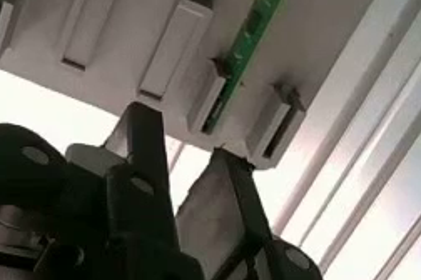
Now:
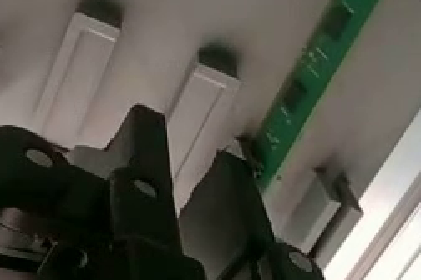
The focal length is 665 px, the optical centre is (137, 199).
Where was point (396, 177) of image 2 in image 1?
[336, 90]
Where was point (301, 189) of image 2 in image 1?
[262, 101]
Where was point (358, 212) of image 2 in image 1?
[304, 113]
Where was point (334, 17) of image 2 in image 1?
out of view
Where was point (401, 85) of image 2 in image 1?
[336, 17]
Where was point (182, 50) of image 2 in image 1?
out of view
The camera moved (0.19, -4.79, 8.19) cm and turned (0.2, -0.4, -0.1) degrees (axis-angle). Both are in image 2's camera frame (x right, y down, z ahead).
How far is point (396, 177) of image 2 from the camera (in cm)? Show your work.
Same point in image 1: (336, 90)
Lens distortion: small
With the camera's turn undone = (336, 90) rotated by (-0.2, 0.4, 0.1) degrees = (341, 93)
Shift in y = 93 − 177 = -84 px
Pixels from centre = 93 − 199 = -106 px
Depth = (focal length × move down − pixels from centre × move ahead) / shift = (665 × (-4.79) − (-106) × 8.19) / (-84) = (-3185.35 − (-868.14)) / (-84) = -2317.21 / (-84) = 27.6 cm
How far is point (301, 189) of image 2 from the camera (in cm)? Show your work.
Same point in image 1: (262, 101)
Lens distortion: small
With the camera's turn undone = (262, 101) rotated by (-0.2, 0.4, 0.1) degrees = (267, 103)
Shift in y = 103 − 189 = -86 px
Pixels from centre = 103 − 199 = -96 px
Depth = (focal length × move down − pixels from centre × move ahead) / shift = (665 × (-4.79) − (-96) × 8.19) / (-86) = (-3185.35 − (-786.24)) / (-86) = -2399.11 / (-86) = 27.9 cm
